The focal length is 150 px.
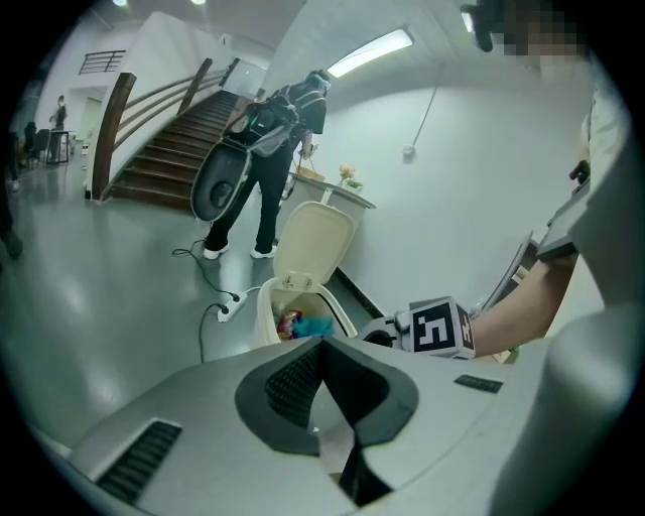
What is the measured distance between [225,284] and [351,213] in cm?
98.6

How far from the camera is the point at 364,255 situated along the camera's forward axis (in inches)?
54.99

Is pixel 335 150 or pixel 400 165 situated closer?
pixel 400 165

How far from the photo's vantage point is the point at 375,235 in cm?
132.1

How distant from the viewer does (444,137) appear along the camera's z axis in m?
0.824

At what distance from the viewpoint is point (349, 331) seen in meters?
0.345

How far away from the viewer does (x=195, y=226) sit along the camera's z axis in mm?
1206

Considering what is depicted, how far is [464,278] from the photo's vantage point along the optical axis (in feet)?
2.450

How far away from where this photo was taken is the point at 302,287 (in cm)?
45.1

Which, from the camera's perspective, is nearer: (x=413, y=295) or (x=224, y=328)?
(x=224, y=328)

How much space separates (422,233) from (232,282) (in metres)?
1.366

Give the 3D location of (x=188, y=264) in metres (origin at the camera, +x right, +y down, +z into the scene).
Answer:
(-0.890, 0.049, 0.807)

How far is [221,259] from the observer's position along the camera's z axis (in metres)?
1.016

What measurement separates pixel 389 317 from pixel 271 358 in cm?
22.3

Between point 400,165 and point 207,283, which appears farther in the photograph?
point 400,165

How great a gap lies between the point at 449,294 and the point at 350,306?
757 mm

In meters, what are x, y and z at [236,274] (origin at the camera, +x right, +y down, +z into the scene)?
(-0.609, 0.122, 0.967)

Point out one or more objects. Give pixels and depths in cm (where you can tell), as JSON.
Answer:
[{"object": "bin", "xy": [267, 307], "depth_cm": 30.9}, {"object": "staircase", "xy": [166, 152]}]
